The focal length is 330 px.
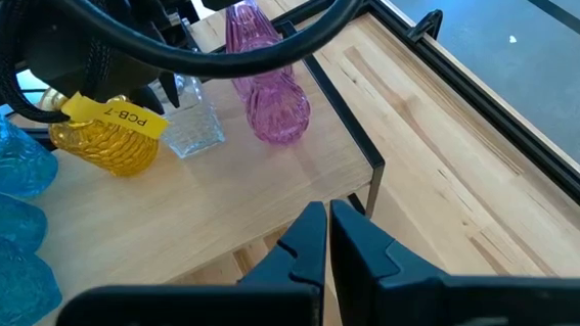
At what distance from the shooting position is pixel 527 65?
1.498 m

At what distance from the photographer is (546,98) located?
1.416 meters

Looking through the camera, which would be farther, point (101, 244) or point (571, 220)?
point (571, 220)

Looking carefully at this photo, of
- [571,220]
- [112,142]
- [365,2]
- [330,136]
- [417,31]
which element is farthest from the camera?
[365,2]

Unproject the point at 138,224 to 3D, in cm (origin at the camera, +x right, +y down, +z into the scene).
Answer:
(-14.8, 6.0, 32.4)

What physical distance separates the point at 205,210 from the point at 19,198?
20.5cm

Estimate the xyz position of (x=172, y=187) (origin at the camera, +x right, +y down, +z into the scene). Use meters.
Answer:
(-0.119, 0.025, 0.336)

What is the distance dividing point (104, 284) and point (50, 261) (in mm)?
67

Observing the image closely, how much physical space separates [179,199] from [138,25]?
0.210m

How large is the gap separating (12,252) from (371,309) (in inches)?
12.87

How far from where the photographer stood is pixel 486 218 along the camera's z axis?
1.376ft

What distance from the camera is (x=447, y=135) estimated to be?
1.560 feet

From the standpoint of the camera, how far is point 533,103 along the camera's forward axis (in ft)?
4.643

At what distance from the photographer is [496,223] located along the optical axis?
1.360 ft

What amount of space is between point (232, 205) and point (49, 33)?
208mm

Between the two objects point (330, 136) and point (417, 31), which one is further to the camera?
point (417, 31)

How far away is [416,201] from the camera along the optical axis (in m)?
0.441

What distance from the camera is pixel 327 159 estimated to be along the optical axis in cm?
32.4

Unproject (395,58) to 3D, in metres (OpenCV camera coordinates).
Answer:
(0.177, -0.175, 0.549)

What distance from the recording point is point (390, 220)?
43.6 cm

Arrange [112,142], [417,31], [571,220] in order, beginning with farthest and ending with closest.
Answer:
[417,31] → [571,220] → [112,142]

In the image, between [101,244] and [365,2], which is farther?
[365,2]

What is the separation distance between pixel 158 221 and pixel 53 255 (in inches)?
4.22
